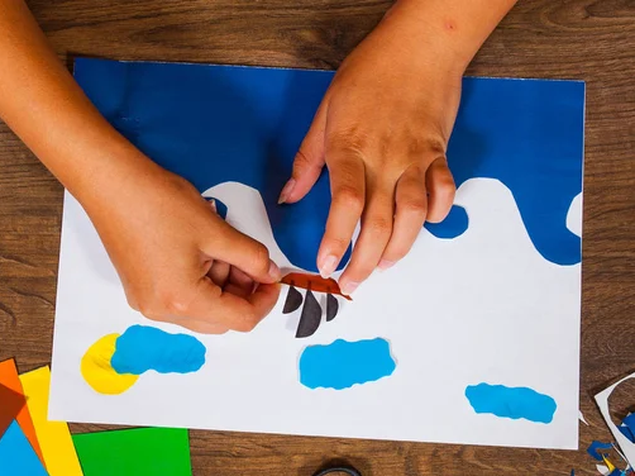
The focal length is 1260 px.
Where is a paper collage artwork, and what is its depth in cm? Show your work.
Pixel: (319, 336)
Edge pixels: (61, 263), (577, 282)
Span in the image = √((577 - 61)² + (282 - 263)²) = 516 px
Physical span ≈ 29.5 cm
Distance from the camera = focal length × physical span / span in the image = 1260 × 29.5 / 516 = 72.0 cm
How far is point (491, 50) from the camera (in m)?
0.72
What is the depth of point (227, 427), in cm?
71.7
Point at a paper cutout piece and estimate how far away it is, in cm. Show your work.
Pixel: (295, 115)
Edge pixels: (82, 89), (579, 169)
Span in the image = √((579 - 82)² + (169 - 89)²) = 503 px
Physical span ≈ 29.0 cm
Distance from the camera = focal length × physical span / span in the image = 1260 × 29.0 / 503 = 72.6 cm
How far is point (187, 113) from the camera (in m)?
0.72
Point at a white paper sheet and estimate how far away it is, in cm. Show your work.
Pixel: (399, 304)
Edge pixels: (53, 353), (577, 331)
Span in the image = √((577 - 53)² + (353 - 331)²) = 524 px
Physical span ≈ 29.9 cm
Distance from the camera = focal length × physical span / span in the image = 1260 × 29.9 / 524 = 71.9 cm
